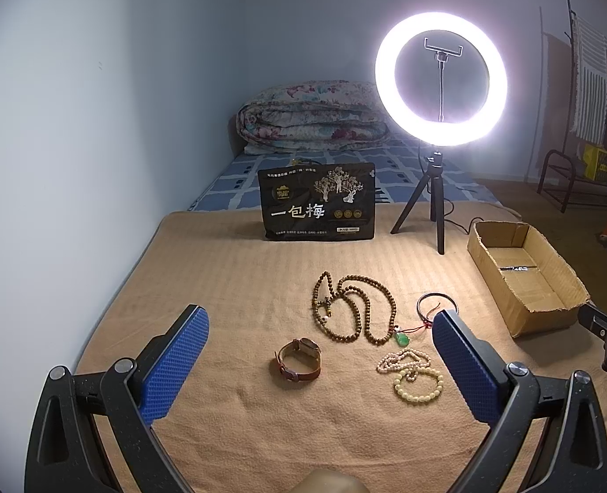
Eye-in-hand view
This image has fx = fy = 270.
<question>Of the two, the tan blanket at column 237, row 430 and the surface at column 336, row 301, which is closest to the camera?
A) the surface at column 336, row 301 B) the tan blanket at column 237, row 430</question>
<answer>B</answer>
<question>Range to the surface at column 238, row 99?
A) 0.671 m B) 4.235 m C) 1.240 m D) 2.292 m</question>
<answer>C</answer>
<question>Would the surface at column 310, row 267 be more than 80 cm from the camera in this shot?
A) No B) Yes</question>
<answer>A</answer>
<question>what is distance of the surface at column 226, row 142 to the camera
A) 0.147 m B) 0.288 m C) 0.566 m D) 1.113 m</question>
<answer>D</answer>
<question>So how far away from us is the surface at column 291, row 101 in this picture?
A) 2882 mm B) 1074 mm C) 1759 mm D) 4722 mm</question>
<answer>B</answer>
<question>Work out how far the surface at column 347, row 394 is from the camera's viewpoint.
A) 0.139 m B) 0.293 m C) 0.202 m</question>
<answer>B</answer>
